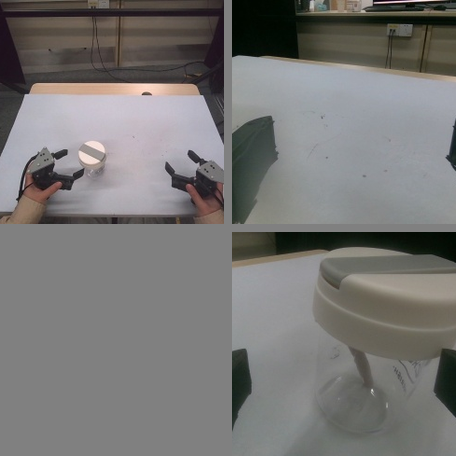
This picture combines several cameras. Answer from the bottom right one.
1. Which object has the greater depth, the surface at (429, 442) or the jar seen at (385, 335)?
the surface at (429, 442)
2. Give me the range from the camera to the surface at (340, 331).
approx. 9.6 cm
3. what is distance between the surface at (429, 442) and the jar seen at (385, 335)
approx. 12.0 cm
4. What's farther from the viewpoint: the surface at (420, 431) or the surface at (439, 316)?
the surface at (420, 431)
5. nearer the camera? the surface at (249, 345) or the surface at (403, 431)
the surface at (403, 431)
